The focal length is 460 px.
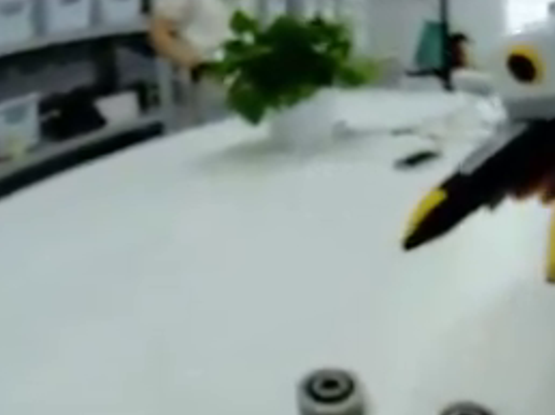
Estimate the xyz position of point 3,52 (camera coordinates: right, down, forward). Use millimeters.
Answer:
(-1335, -769, 1820)

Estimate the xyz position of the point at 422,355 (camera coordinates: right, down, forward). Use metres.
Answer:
(0.100, 0.103, 0.296)

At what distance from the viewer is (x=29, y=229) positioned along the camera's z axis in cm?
71.8

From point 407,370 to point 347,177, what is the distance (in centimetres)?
48.4

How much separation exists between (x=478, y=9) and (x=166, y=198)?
4.588m

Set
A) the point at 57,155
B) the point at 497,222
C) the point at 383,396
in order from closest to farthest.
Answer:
the point at 383,396 → the point at 497,222 → the point at 57,155

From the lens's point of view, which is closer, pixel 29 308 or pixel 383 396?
pixel 383 396

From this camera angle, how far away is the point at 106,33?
2224mm

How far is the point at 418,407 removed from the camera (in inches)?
9.83

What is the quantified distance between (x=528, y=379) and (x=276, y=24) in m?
0.832

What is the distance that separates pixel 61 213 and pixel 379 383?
2.236 ft

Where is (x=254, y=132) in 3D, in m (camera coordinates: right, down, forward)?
(-0.066, -0.208, 1.258)

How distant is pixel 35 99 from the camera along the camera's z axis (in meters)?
2.167

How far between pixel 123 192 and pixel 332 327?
0.611 m

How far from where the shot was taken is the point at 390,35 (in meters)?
4.686

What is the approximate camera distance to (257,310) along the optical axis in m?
0.383

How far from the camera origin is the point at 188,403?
282mm

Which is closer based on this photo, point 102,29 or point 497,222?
point 497,222

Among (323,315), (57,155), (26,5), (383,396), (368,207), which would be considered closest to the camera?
(383,396)

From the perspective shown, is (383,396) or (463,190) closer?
(383,396)

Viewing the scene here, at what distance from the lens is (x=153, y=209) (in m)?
0.698

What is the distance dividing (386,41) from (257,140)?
415.6cm

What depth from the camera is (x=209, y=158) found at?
101.1 cm
